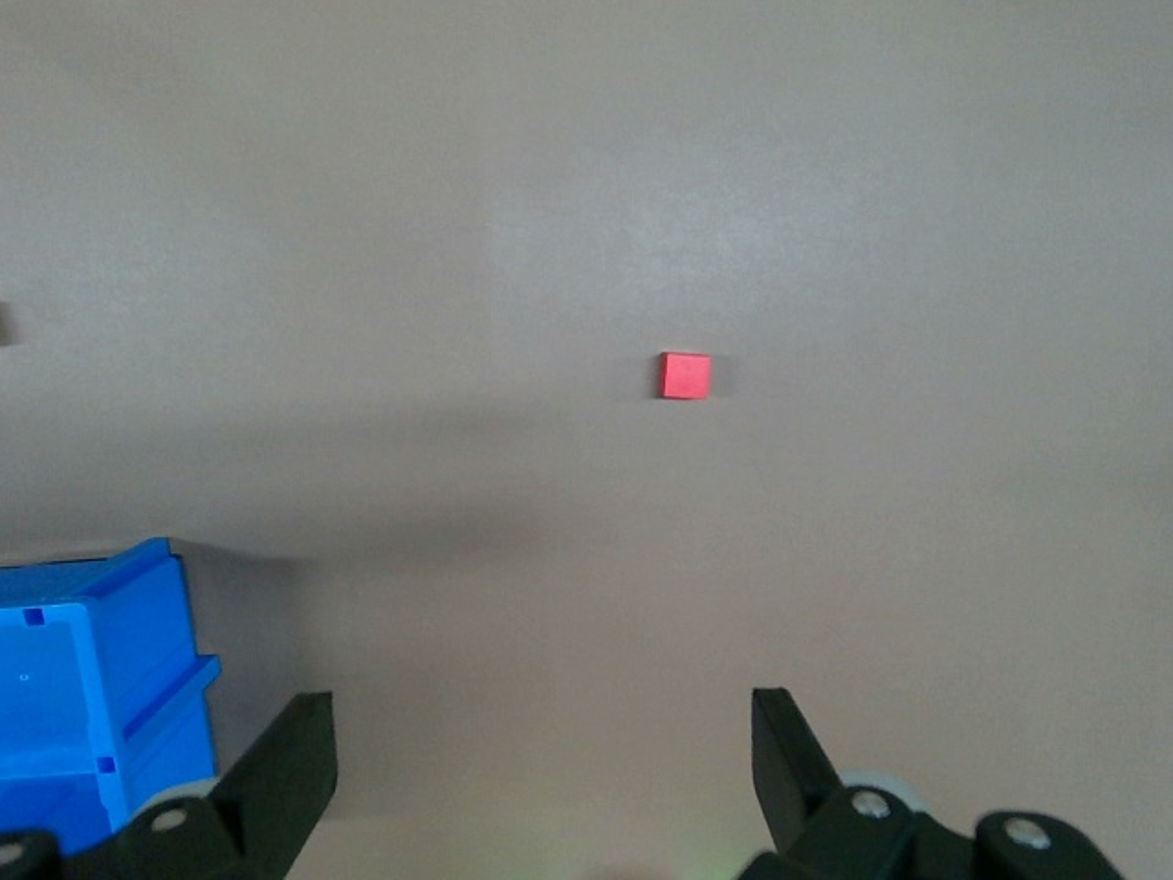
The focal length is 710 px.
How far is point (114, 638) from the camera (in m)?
0.52
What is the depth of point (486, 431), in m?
0.62
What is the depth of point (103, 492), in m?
0.62
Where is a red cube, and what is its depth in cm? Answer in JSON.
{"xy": [684, 378], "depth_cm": 58.2}
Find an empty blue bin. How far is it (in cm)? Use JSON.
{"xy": [92, 677], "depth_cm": 48.8}
